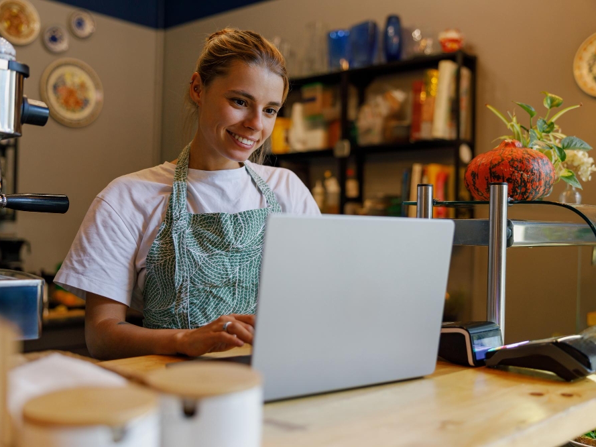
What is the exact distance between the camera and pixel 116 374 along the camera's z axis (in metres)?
0.69

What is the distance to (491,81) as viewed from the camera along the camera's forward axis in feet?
10.7

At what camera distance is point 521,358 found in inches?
39.9

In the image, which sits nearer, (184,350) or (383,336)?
(383,336)

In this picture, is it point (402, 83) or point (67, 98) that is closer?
point (402, 83)

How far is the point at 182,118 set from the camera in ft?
6.30

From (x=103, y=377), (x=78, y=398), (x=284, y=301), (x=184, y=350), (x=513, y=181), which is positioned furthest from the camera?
(x=513, y=181)

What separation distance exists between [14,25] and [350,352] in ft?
14.1

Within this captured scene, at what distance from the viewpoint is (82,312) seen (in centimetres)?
379

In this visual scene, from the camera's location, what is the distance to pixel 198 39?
482 cm

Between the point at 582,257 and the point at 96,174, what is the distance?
3728mm

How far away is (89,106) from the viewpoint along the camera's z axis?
4.68 meters

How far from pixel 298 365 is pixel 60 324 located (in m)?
3.17

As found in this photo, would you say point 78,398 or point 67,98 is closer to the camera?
point 78,398

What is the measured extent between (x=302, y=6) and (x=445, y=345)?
3430mm

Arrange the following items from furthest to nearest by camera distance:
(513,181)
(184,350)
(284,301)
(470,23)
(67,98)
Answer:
1. (67,98)
2. (470,23)
3. (513,181)
4. (184,350)
5. (284,301)

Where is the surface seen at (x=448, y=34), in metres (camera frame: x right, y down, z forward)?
(0.77, -0.97, 3.23)

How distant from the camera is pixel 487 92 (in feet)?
10.7

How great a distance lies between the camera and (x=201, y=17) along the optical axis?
485 centimetres

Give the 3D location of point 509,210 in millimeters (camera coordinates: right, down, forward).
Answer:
(515, -31, 1533)

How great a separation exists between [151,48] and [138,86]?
1.17ft

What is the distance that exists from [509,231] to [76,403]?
38.1 inches

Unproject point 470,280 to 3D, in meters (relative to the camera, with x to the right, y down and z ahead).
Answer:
(0.90, 0.30, 3.25)
